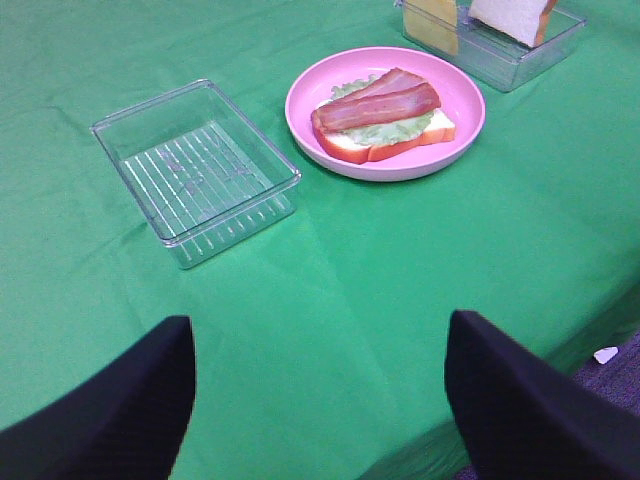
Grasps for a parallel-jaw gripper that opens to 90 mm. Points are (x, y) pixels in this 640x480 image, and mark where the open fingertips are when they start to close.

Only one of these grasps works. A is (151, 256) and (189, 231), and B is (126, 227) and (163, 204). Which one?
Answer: B

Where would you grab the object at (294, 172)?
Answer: [[235, 160], [282, 145]]

